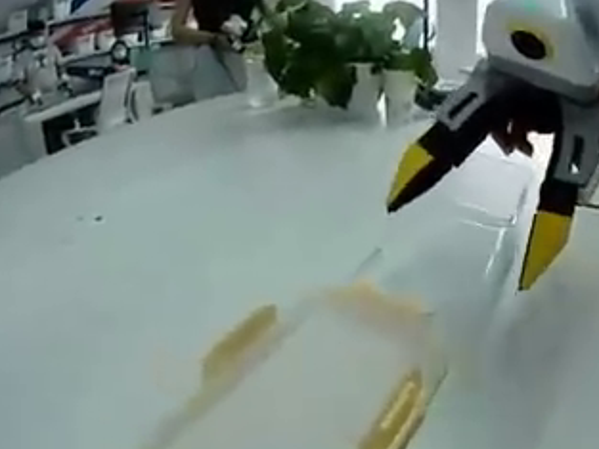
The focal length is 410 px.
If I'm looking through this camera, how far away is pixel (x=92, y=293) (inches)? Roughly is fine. 13
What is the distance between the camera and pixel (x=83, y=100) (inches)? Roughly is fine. 116
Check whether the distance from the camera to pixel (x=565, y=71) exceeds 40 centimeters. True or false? False.
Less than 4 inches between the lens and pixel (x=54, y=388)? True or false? False.
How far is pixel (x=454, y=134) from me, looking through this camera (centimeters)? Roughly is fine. 25
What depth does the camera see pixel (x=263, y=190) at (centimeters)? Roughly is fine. 49
